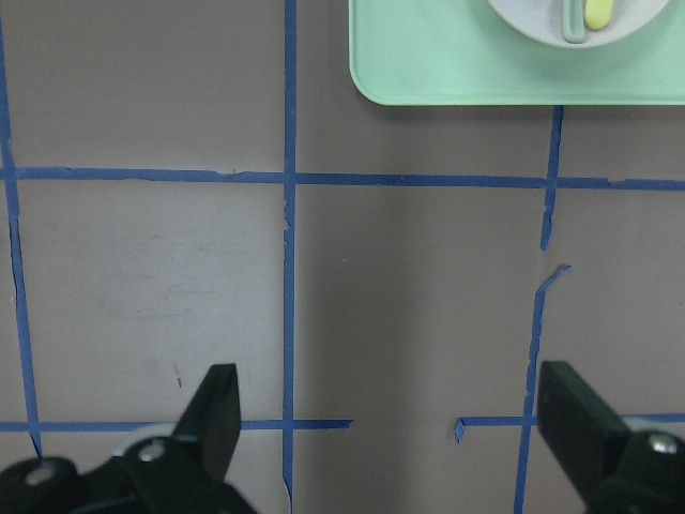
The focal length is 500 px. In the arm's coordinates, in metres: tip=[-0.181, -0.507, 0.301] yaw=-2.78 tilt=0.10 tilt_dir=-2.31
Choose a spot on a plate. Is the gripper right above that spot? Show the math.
Plate: at (536, 18)
Spot straight below the gripper: (342, 244)
Gap right in the image ≈ 0.168 m
Gap up in the image ≈ 0.190 m
Image right, in the arm's axes = (cos(yaw), sin(yaw)) = (cos(-2.78), sin(-2.78)) = (-0.935, -0.354)
Image up, in the arm's axes = (-sin(yaw), cos(yaw)) = (0.354, -0.935)
Move = gap right × image right + gap up × image up = 0.168 × (-0.935, -0.354) + 0.190 × (0.354, -0.935) = (-0.090, -0.237) m
Target = tip + move = (-0.181, -0.507) + (-0.090, -0.237) = (-0.271, -0.744) m
Distance to move = √((-0.090)² + (-0.237)²) = 0.254 m
Lined up (within 0.02 m)? 0.254 ≥ 0.02, so no
